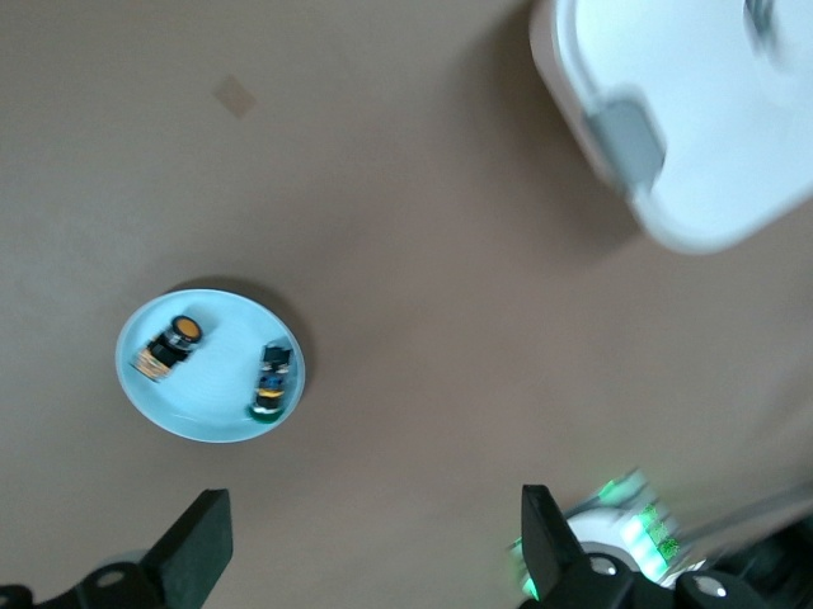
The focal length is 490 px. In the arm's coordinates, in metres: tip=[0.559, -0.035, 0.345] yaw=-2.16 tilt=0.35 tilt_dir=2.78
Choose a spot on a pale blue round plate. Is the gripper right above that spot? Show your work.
Pale blue round plate: pixel (201, 402)
Going straight down, the gripper lands at: (368, 224)
Gap right in the image ~ -0.196 m
Gap up in the image ~ -0.194 m
Image right, in the arm's axes = (cos(yaw), sin(yaw)) = (cos(-2.16), sin(-2.16)) = (-0.556, -0.831)
Image up, in the arm's axes = (-sin(yaw), cos(yaw)) = (0.831, -0.556)
Move = gap right * image right + gap up * image up = -0.196 * (-0.556, -0.831) + (-0.194) * (0.831, -0.556) = (-0.052, 0.271) m
Target = tip + move = (0.559, -0.035) + (-0.052, 0.271) = (0.507, 0.236) m
Length of the move = sqrt((-0.052)**2 + 0.271**2) = 0.276 m
Lined up (within 0.02 m)? 0.276 >= 0.02, so no
